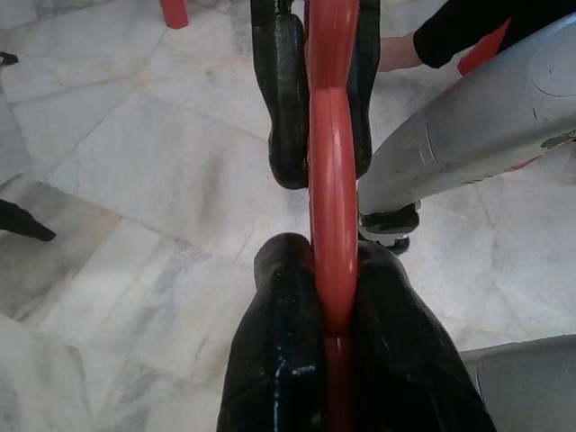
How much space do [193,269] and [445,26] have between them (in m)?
0.81

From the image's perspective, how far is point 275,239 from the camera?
0.309 ft

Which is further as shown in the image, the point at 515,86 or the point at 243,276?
the point at 243,276

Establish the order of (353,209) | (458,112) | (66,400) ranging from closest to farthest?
(353,209)
(458,112)
(66,400)

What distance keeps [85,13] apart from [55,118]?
0.32 meters

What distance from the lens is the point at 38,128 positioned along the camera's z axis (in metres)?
0.95

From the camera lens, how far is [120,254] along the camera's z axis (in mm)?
880

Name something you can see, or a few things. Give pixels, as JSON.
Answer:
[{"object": "red hanger", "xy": [332, 180]}]

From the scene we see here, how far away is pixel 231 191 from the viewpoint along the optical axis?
0.91m

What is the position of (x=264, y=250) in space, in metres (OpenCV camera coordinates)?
(-0.007, 0.009, 0.094)

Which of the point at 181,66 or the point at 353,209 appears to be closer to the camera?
the point at 353,209

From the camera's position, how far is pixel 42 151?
0.94 metres

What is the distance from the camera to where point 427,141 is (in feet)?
1.20

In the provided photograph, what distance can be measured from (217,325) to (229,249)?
17.6 centimetres

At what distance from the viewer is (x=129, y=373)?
82.2 cm

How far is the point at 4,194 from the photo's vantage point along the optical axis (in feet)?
3.01

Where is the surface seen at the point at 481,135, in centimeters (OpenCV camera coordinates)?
(17.0, -7.2, 32.6)

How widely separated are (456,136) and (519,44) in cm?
8.6
